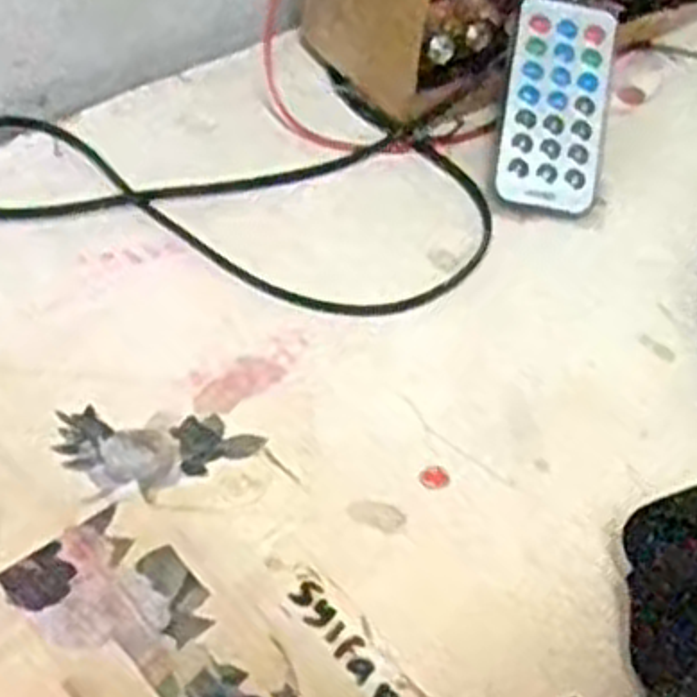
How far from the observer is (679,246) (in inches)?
18.63

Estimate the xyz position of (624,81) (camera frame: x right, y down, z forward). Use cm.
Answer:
(11.7, -11.3, 53.4)

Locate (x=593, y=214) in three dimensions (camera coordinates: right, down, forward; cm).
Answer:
(9.3, -5.1, 47.9)

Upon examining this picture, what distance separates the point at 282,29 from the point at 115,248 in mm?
133

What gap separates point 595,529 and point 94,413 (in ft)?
0.533

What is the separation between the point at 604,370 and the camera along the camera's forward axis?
43.4cm

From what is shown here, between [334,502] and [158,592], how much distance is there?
0.195 ft

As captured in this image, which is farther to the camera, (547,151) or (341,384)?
(547,151)

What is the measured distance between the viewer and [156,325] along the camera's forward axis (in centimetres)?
43.6

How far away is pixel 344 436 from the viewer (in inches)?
16.08

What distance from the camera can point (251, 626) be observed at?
366mm

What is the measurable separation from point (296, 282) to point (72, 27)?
0.133 meters

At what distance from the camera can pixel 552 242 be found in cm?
47.1

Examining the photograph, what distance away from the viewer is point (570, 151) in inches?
18.92

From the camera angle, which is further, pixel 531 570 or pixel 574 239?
pixel 574 239

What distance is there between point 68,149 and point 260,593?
20.1 centimetres

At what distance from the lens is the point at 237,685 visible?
0.356 m

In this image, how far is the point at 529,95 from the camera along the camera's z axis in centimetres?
48.4

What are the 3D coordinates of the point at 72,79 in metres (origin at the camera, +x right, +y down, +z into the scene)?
(-0.107, -0.104, 0.498)

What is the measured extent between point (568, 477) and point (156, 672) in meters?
0.141

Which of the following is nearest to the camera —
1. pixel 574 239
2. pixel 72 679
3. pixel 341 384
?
pixel 72 679

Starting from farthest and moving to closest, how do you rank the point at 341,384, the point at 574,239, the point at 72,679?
the point at 574,239 → the point at 341,384 → the point at 72,679

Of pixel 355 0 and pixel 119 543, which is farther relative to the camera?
pixel 355 0
